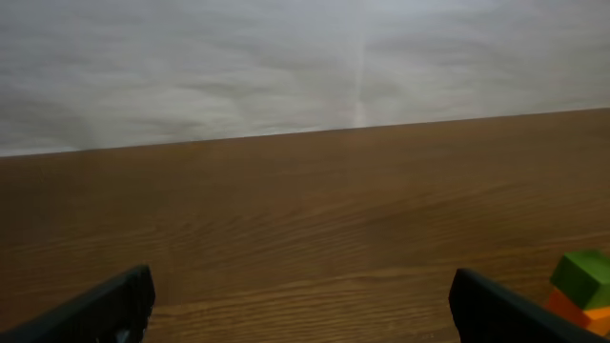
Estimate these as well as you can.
- the orange cube at pixel (592, 319) depth: 208 mm
- the green cube at pixel (581, 275) left/right of gripper: right
- pre-approach end effector alignment for the orange cube at pixel (592, 319): 196 mm right; 106 mm down
- camera depth of the green cube at pixel (581, 275): 210 mm
